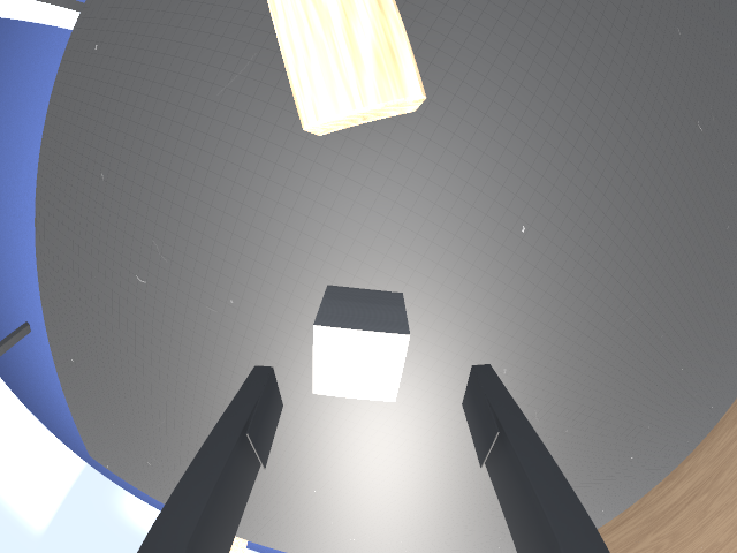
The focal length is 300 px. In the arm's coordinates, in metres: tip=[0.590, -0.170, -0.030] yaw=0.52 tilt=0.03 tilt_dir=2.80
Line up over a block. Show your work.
Block: at (359, 343)
Spot straight below the gripper: (373, 364)
Offset right in the picture ≈ -0.006 m
Offset up in the picture ≈ 0.012 m
Picture right, in the arm's axes = (cos(yaw), sin(yaw)) = (cos(0.52), sin(0.52)) = (0.868, 0.497)
Picture up, in the arm's axes = (-sin(yaw), cos(yaw)) = (-0.497, 0.868)
Move = offset right * picture right + offset up * picture up = -0.006 * (0.868, 0.497) + 0.012 * (-0.497, 0.868) = (-0.011, 0.007) m
Goal = tip + move = (0.590, -0.170) + (-0.011, 0.007) = (0.579, -0.163) m
Length of the move = sqrt((-0.011)^2 + 0.007^2) = 0.013 m
Lined up to begin with (within 0.02 m)? 0.013 < 0.02, so yes
